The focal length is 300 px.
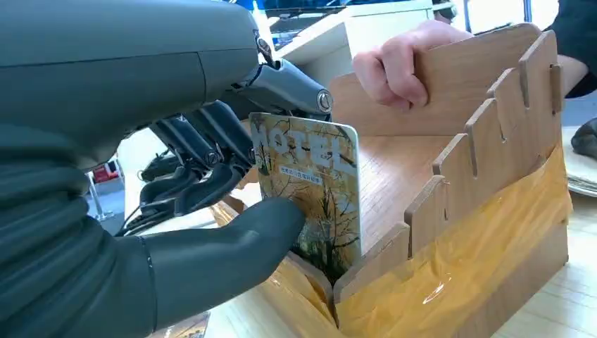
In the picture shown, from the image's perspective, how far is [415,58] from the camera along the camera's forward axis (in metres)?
0.137

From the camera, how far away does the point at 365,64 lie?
15.4cm
